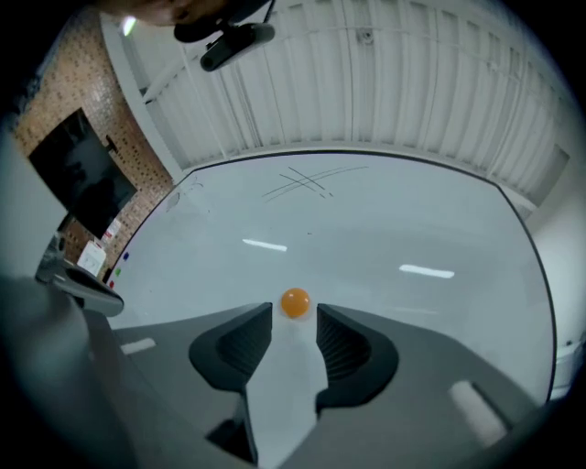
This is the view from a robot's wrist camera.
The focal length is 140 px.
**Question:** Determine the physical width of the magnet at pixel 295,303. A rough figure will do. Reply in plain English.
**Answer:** About 3 centimetres, judging by the image.

